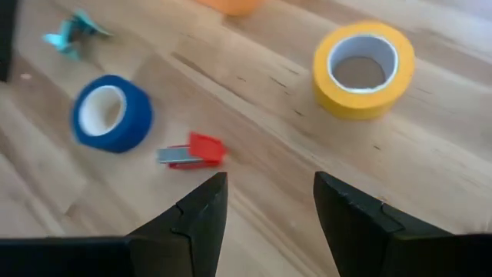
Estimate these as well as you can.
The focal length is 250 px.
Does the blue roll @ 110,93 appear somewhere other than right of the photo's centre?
yes
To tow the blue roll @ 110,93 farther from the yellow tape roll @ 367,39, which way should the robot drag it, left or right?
left
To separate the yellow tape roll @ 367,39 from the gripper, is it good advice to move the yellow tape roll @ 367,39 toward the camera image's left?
no
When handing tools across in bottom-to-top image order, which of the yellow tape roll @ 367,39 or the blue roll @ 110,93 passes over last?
the yellow tape roll
